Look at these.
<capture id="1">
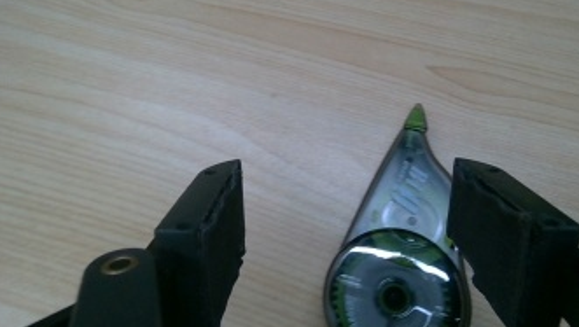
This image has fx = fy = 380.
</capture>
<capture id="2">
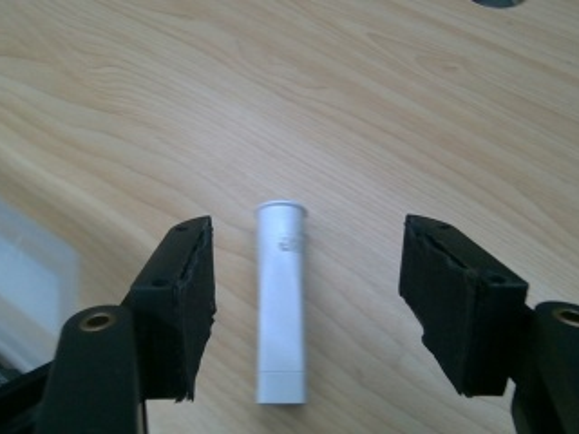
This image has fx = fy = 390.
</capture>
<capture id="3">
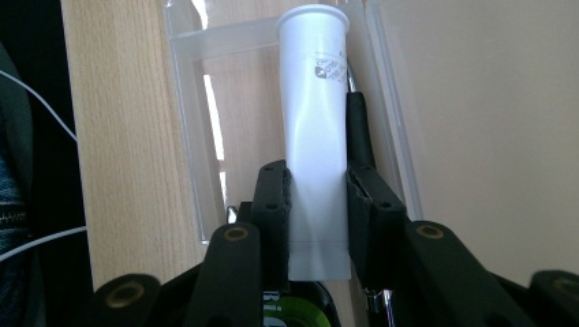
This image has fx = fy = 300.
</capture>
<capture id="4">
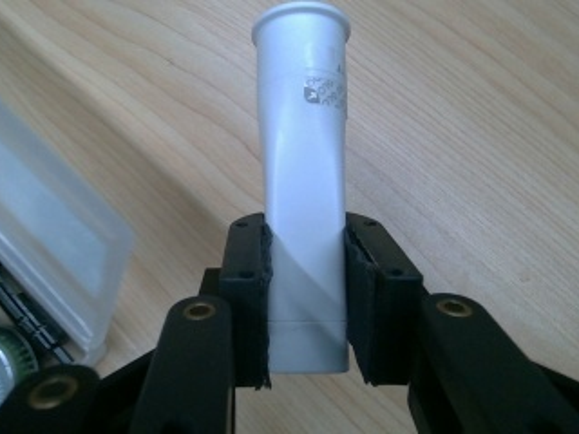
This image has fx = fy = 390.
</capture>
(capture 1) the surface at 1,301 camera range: 15.0 cm.
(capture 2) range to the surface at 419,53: 26.8 cm.
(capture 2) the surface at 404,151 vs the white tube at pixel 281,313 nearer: The white tube at pixel 281,313.
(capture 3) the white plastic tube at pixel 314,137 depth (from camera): 8.0 cm.
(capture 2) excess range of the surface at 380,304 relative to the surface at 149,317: 11.9 cm.
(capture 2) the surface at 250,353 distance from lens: 17.8 cm.
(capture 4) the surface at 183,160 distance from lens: 17.8 cm.
